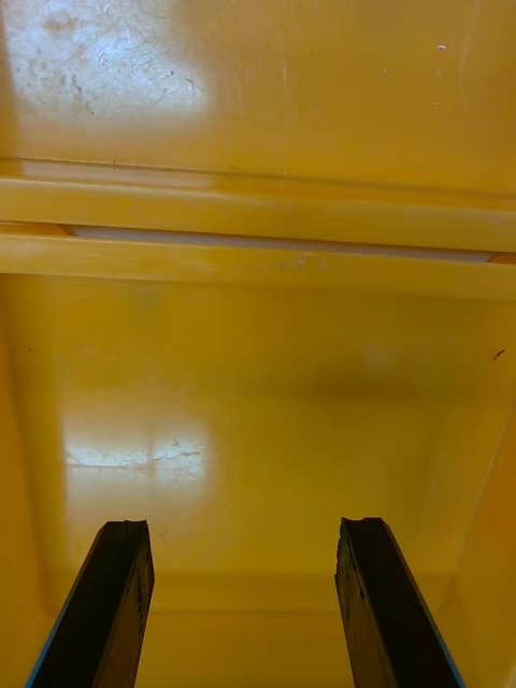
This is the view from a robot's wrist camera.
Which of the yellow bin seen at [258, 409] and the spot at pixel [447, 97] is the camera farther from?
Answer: The yellow bin seen at [258, 409]
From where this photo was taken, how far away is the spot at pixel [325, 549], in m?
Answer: 0.296 metres
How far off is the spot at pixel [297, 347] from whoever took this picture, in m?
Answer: 0.239 metres
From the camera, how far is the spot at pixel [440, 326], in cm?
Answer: 23.7 centimetres
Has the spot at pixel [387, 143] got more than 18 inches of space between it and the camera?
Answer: No
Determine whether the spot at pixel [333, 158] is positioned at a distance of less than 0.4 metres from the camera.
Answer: Yes
